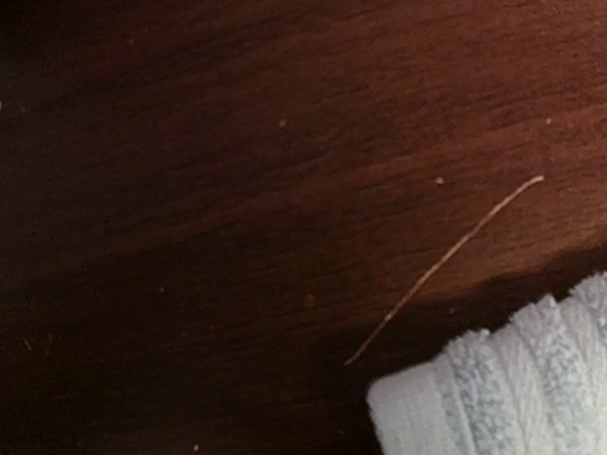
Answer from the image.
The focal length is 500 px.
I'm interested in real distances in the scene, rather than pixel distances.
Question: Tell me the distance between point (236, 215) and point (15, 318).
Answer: roughly 0.059m

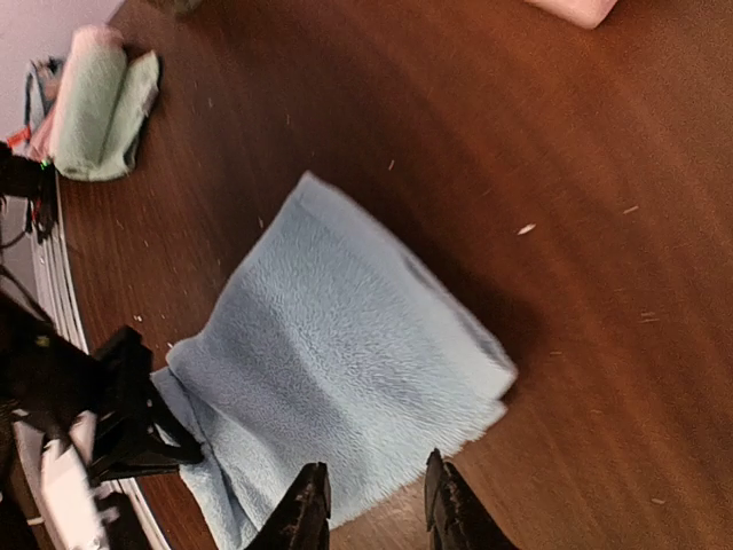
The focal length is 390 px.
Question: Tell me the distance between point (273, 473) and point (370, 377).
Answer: roughly 0.098m

